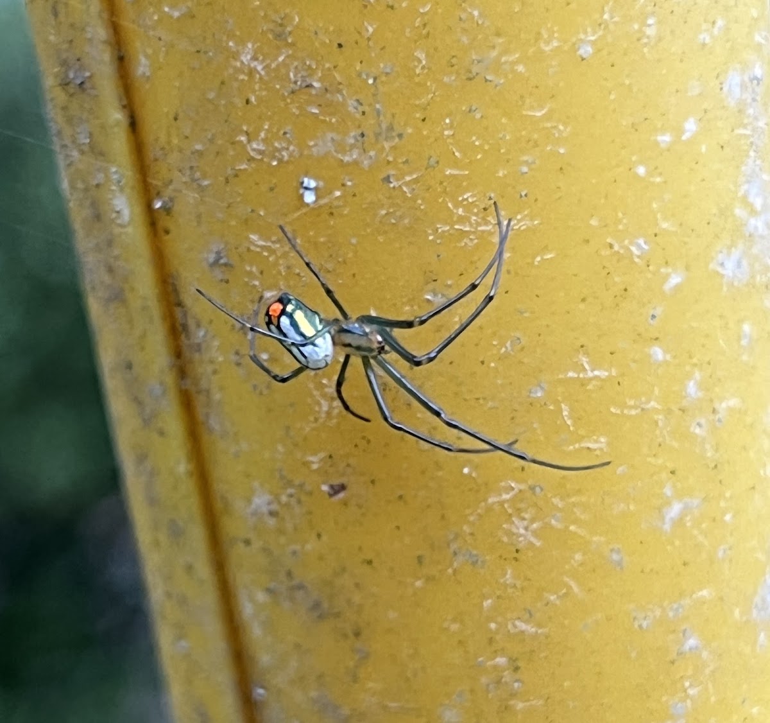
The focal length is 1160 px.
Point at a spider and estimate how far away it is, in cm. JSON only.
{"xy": [374, 347], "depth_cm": 6.1}
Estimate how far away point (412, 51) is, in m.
0.055
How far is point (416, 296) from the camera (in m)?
0.059
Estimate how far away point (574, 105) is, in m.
0.055
